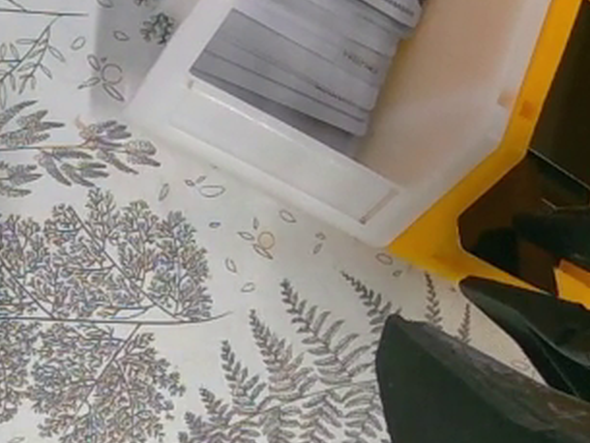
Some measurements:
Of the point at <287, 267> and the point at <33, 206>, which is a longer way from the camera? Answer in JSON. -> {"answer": "point at <287, 267>"}
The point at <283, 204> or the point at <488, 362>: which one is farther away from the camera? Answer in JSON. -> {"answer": "point at <283, 204>"}
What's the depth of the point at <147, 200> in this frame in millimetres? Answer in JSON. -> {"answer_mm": 331}
